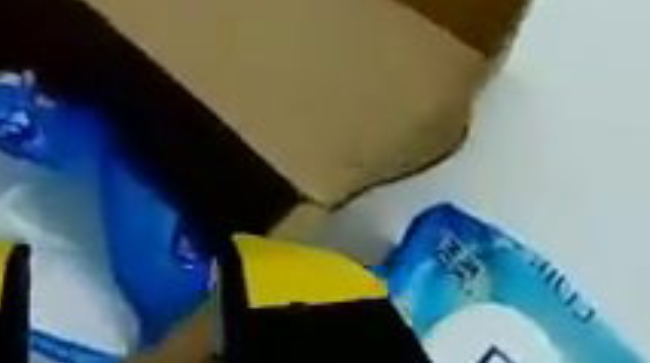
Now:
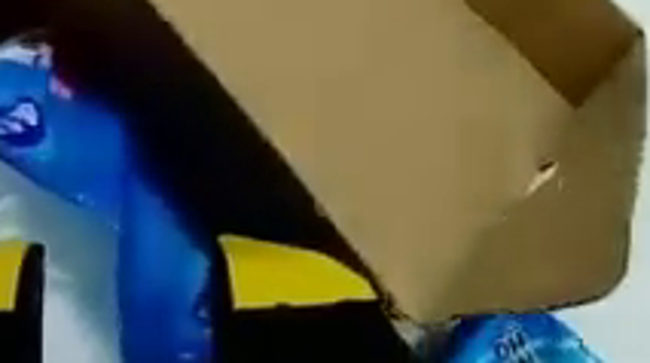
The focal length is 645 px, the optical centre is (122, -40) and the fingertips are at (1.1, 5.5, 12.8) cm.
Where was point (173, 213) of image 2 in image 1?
[147, 181]
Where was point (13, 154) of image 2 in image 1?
[16, 149]
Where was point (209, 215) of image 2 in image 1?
[176, 179]
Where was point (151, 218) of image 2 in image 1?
[129, 187]
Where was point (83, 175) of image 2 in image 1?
[72, 162]
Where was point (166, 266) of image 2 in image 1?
[145, 219]
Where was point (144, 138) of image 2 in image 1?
[119, 130]
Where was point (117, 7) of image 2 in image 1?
[86, 35]
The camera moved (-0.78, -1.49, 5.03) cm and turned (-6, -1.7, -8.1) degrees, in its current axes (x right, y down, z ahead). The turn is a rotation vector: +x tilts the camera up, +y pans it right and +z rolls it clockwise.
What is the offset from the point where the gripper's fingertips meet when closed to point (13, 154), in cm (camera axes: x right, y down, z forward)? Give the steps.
In image 1: (16, 149)
Lens distortion: small
Corrected for the turn = (16, 149) rotated by (6, 1.7, 8.1) degrees = (18, 62)
Parallax in y = 62 − 154 = -92 px
Pixels from centre = 62 − (-40) = 102 px
Depth = (focal length × move down − pixels from centre × move ahead) / parallax = (645 × (-1.49) − 102 × 5.03) / (-92) = (-961.05 − 513.06) / (-92) = -1474.11 / (-92) = 16.0 cm
Right of the camera ≈ -2.8 cm
Down from the camera ≈ 5.0 cm
From the fingertips = (right, down, depth) − fingertips = (-2.8, 5.0, 16.0) − (1.1, 5.5, 12.8) = (-3.9, -0.5, 3.2) cm
If I closed now, would that point be between the fingertips? no
